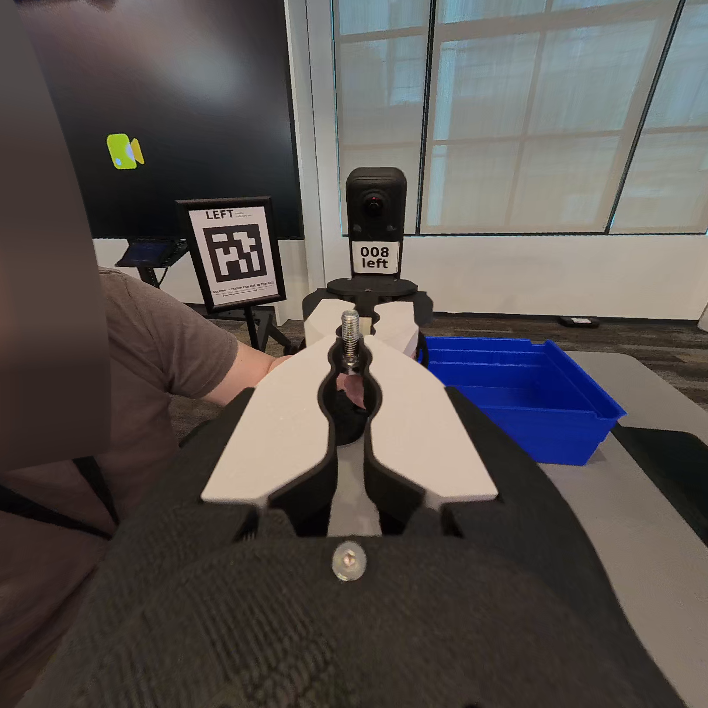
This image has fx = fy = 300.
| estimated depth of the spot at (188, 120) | 1.27 meters |
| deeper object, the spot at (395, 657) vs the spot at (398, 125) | the spot at (398, 125) |
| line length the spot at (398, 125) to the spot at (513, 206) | 1.17 meters |
